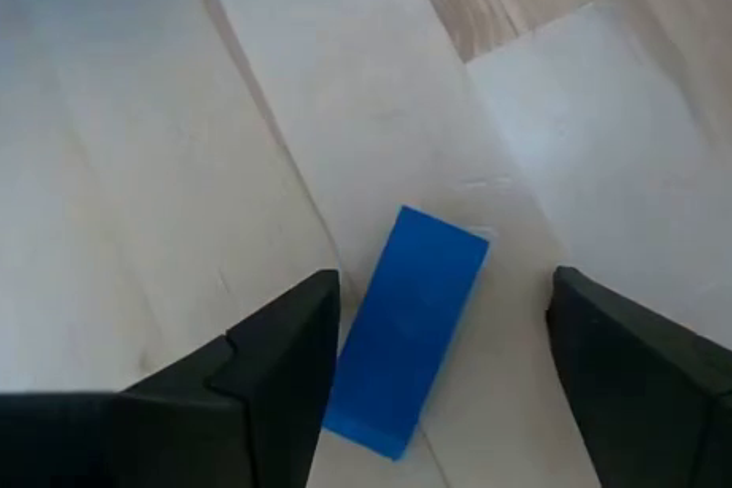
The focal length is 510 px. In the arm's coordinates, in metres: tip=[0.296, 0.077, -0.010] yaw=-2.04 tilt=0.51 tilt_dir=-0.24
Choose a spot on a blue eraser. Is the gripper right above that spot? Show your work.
Blue eraser: at (432, 255)
Where the gripper would land: (449, 293)
Gap right in the picture ≈ -0.003 m
Gap up in the picture ≈ 0.008 m
Picture right, in the arm's axes = (cos(yaw), sin(yaw)) = (cos(-2.04), sin(-2.04)) = (-0.452, -0.892)
Picture up, in the arm's axes = (-sin(yaw), cos(yaw)) = (0.892, -0.452)
Move = gap right × picture right + gap up × picture up = -0.003 × (-0.452, -0.892) + 0.008 × (0.892, -0.452) = (0.008, -0.001) m
New position = tip + move = (0.296, 0.077) + (0.008, -0.001) = (0.304, 0.076) m
Distance to move = √(0.008² + (-0.001)²) = 0.008 m
Lined up (within 0.02 m)? 0.008 < 0.02, so yes
